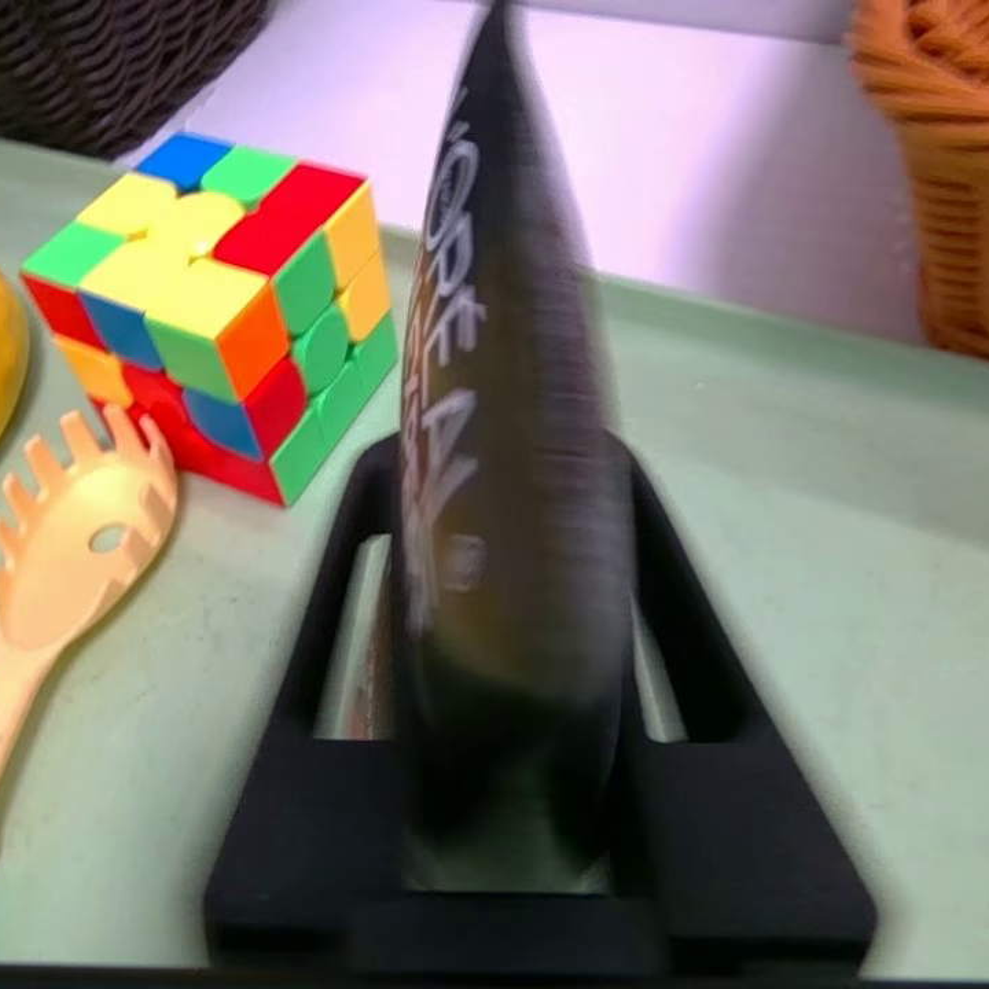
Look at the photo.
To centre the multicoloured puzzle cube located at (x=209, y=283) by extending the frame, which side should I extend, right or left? left
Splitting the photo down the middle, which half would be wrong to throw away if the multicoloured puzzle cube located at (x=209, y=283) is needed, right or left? left
